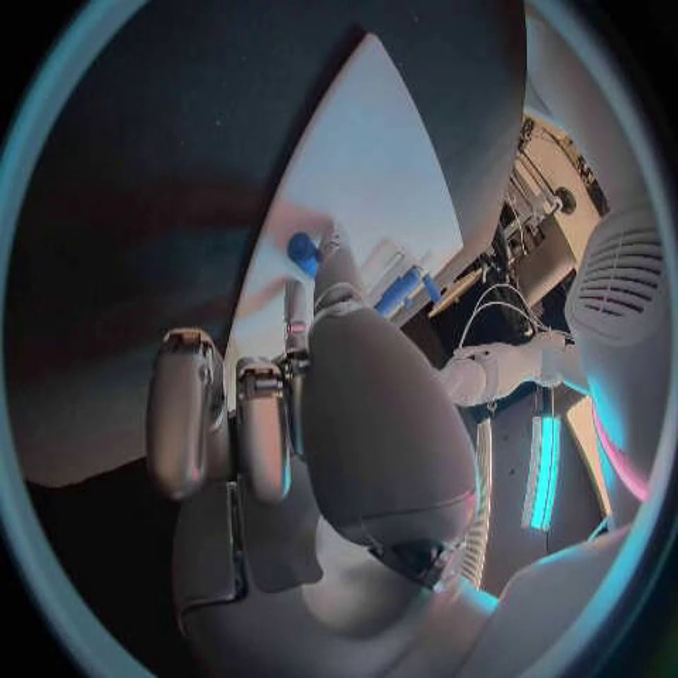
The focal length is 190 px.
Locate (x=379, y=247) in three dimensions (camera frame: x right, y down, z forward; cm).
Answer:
(3.9, -6.5, 16.2)

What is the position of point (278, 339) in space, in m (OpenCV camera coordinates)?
(-0.058, 0.002, 0.190)

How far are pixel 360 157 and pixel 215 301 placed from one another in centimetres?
10.7

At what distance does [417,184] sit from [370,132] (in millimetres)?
65

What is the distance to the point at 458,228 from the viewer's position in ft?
0.758

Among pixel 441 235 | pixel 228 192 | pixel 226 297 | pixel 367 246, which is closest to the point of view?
pixel 228 192

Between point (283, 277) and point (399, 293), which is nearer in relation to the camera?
point (283, 277)

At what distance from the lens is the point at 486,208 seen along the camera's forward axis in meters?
0.234

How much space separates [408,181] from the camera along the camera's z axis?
0.111 metres

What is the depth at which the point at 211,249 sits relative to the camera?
0.254 feet

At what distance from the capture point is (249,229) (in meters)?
0.083

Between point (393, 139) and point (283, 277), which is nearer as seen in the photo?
point (393, 139)

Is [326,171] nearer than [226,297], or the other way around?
[326,171]

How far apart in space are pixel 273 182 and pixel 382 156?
2.38 inches

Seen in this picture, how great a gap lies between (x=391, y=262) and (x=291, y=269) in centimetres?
9.3

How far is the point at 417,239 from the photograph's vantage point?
0.617 ft

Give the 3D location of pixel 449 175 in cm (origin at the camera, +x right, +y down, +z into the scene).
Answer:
(9.9, -11.3, 12.5)

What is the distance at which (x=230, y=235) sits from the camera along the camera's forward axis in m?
0.079

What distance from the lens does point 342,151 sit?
7.4 centimetres

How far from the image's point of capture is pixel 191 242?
0.068 metres

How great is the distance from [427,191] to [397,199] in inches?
1.36

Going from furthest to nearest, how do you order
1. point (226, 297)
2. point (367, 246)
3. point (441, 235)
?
point (441, 235)
point (367, 246)
point (226, 297)
